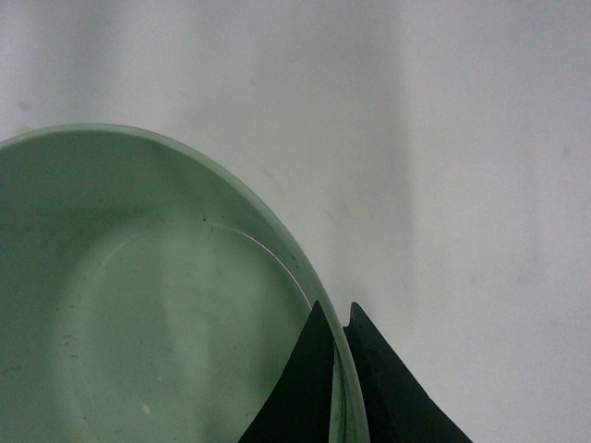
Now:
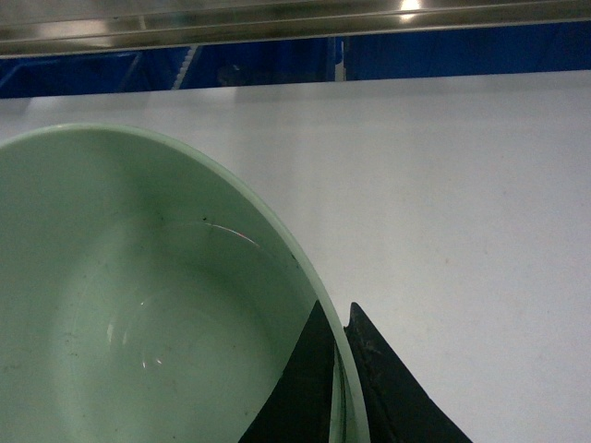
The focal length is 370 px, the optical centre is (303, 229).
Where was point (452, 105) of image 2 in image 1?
out of view
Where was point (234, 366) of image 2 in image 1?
moved
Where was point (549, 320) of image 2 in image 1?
out of view
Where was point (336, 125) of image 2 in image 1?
out of view
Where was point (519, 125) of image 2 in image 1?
out of view
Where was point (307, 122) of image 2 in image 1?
out of view
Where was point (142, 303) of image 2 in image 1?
moved
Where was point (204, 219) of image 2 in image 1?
moved
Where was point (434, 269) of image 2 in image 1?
[524, 156]
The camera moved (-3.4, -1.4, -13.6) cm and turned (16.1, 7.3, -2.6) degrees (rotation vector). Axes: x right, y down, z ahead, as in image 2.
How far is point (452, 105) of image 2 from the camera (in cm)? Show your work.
Match in image 1: out of view, so can't triangulate
Estimated depth ≈ 39.3 cm
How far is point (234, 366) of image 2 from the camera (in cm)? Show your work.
Match in image 1: it moved, so can't triangulate
Estimated depth ≈ 10.9 cm
